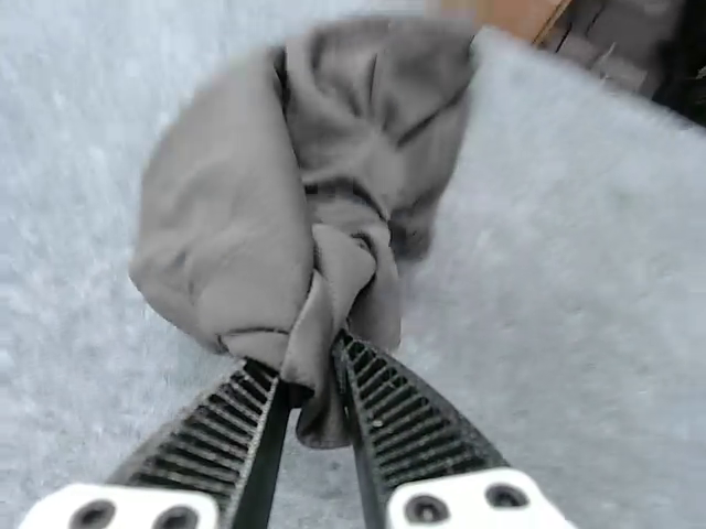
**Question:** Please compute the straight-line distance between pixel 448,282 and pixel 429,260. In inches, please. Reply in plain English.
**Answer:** Somewhere around 0.7 inches.

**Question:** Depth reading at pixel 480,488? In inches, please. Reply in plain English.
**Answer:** Looks like 2.9 inches.

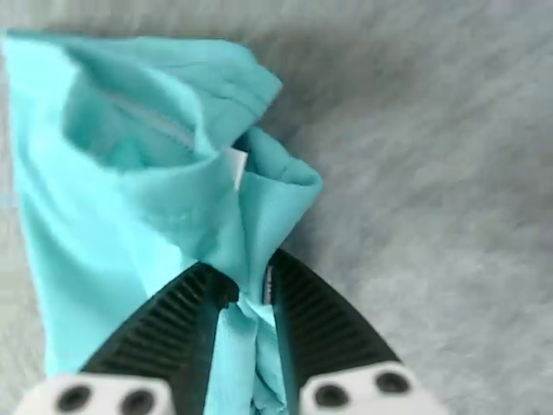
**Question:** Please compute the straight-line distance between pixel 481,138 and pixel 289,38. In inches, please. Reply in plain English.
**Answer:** Somewhere around 3.2 inches.

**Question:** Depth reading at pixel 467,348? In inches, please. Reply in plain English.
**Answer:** Looks like 6.8 inches.

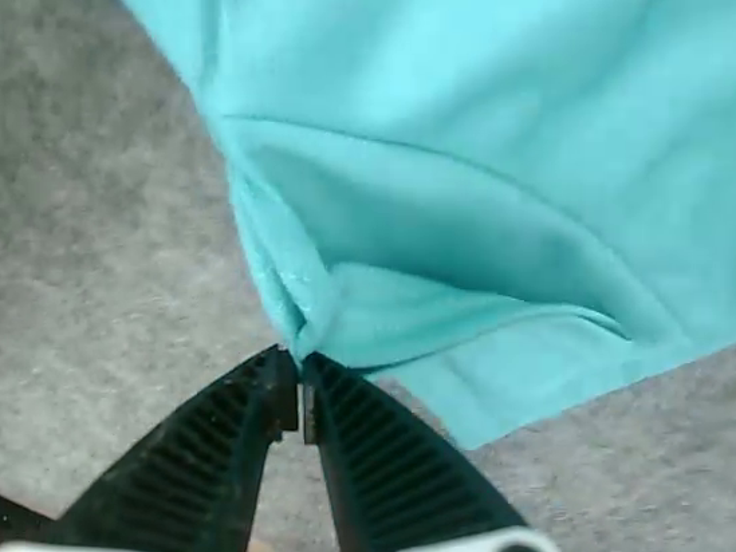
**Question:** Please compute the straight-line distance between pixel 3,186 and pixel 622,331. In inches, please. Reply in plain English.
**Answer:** Somewhere around 6.9 inches.

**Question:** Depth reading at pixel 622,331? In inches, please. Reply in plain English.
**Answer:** Looks like 6.9 inches.

